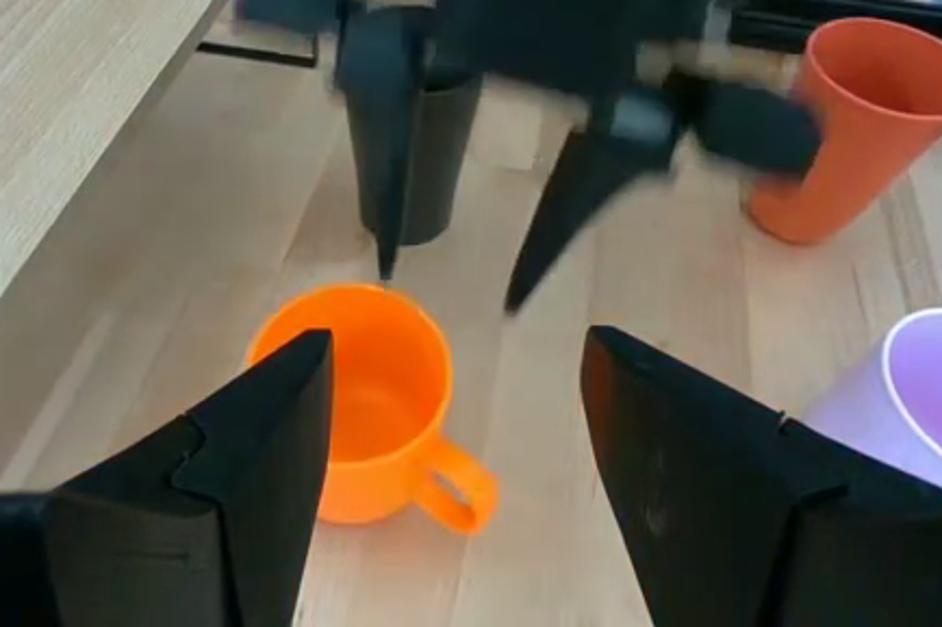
> Tell me which is closer to the gripper's fingertips, the handle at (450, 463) or the black cup.
A) the black cup
B) the handle
B
> Which lateral side of the orange mug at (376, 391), as seen in the photo, are the fingertips on?
A) right
B) left
A
> Does moving the gripper forward 4.2 inches result in the fingertips passing the orange mug?
A) Yes
B) No
B
> Looking at the picture, is the black cup down or up from the orange mug? Just say which.
A) up
B) down
A
